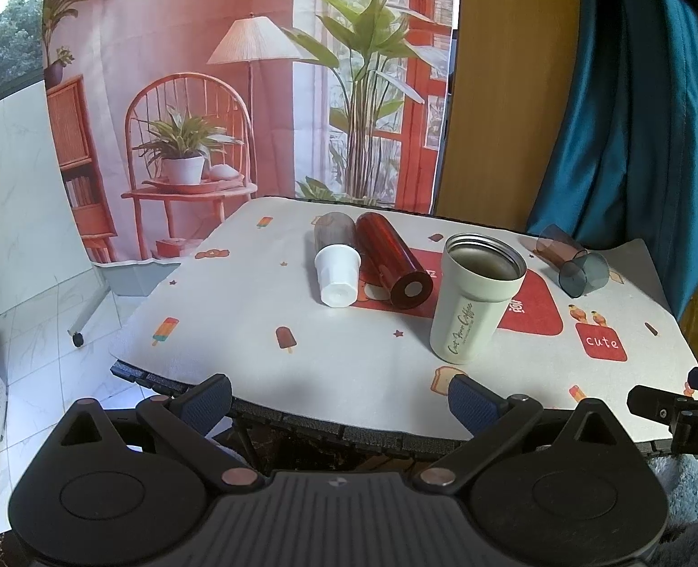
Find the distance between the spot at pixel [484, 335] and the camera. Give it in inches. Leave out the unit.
13.2
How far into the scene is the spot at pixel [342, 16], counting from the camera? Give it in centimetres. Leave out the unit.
54.4
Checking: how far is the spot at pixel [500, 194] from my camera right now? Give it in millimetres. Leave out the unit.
692
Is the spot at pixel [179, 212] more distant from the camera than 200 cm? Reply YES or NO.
NO.
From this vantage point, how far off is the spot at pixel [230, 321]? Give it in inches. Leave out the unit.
15.9
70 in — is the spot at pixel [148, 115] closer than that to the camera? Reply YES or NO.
YES.
